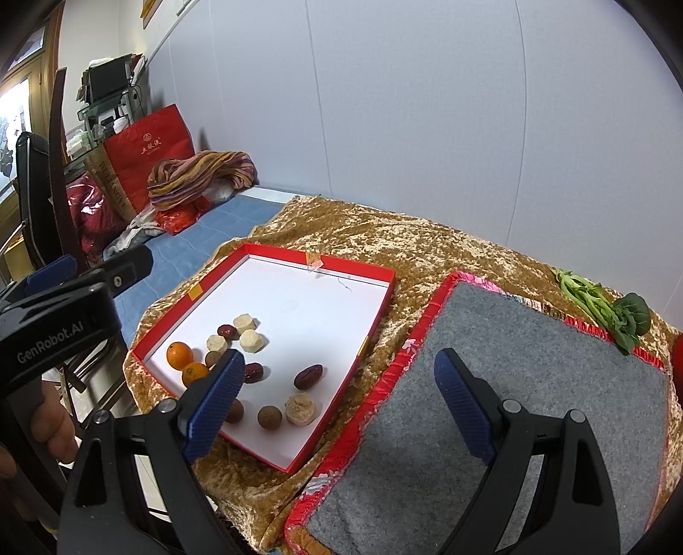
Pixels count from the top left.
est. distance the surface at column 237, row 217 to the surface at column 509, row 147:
57 cm.
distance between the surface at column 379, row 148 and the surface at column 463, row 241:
22 cm.
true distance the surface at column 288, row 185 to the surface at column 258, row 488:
64 cm.
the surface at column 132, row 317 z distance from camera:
34 cm.
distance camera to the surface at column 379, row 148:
43 cm.
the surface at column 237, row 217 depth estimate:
58 cm.
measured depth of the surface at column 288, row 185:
64 cm.
